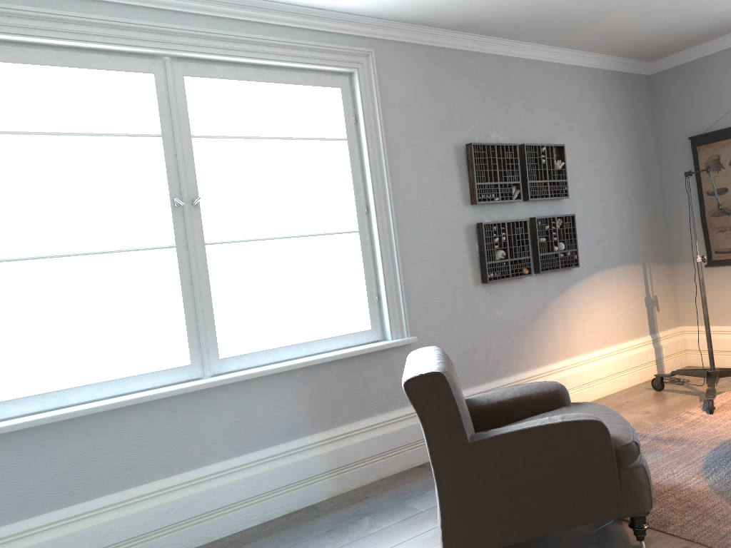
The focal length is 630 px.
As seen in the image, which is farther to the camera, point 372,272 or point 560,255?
point 560,255

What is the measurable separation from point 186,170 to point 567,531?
2.46m

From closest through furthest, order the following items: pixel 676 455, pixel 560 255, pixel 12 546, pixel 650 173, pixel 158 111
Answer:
pixel 12 546, pixel 158 111, pixel 676 455, pixel 560 255, pixel 650 173

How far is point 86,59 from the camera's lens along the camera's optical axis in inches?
118

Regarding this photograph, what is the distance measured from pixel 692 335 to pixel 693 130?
5.91 feet

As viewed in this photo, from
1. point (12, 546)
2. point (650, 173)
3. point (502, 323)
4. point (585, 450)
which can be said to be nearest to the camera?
point (585, 450)

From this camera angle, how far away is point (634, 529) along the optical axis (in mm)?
2473

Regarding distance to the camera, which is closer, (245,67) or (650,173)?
(245,67)

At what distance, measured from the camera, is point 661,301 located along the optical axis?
18.4 ft

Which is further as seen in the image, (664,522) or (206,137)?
(206,137)

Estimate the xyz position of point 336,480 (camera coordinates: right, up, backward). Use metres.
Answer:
(-0.16, -1.17, -3.51)

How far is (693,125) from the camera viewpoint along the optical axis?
5.48 metres

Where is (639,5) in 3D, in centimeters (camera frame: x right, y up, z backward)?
(183, 176, -421)

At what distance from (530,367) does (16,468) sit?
3.26 meters

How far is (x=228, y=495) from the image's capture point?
3.15 m

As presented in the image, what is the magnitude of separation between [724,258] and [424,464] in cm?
332

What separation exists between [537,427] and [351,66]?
241 centimetres

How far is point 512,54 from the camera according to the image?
467 centimetres

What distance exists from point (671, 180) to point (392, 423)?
3.64m

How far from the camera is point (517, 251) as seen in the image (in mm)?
4466

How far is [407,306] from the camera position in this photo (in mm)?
3948

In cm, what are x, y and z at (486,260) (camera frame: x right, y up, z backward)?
(82, 6, -428)

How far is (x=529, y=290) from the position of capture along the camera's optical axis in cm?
461
